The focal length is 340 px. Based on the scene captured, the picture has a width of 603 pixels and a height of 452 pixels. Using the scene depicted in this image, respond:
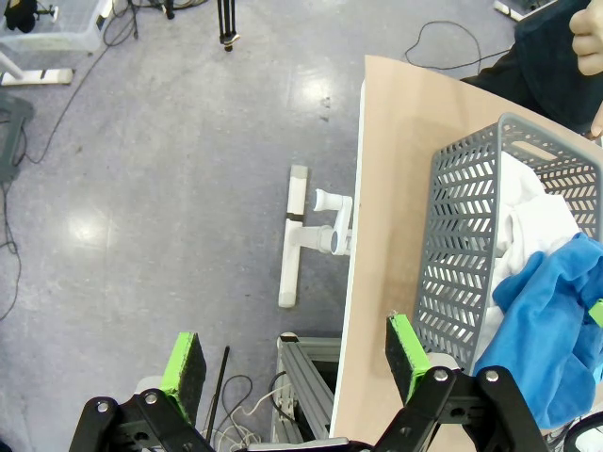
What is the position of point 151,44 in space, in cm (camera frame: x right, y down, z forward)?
(-59.8, -72.7, 111.9)

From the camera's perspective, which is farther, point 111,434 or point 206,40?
point 206,40

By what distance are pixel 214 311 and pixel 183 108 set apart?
29.73 inches

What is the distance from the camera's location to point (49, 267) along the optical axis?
105.2 cm

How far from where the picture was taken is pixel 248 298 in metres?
1.216

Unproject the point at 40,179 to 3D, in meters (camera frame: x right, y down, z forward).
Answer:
(-1.015, -0.192, 1.038)

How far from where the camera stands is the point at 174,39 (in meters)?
1.138

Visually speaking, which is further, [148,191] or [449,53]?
[449,53]

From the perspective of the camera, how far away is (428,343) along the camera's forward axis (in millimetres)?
339

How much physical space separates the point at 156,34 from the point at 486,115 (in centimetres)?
126.1

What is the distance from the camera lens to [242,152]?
3.955 ft

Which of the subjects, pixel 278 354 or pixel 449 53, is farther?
pixel 449 53

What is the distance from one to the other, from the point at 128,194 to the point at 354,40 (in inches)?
43.48

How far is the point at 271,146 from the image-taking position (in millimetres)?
1227

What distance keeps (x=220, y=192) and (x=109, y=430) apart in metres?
1.160

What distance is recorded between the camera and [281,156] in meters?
1.234

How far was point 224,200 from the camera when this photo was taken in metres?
1.195

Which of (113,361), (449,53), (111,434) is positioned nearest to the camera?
(111,434)

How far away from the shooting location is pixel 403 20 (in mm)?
1346

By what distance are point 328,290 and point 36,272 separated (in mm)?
1166

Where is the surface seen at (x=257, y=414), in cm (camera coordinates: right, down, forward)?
(-18.1, 75.0, 122.7)

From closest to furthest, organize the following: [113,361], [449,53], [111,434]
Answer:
[111,434], [113,361], [449,53]

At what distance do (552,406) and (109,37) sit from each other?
1655mm
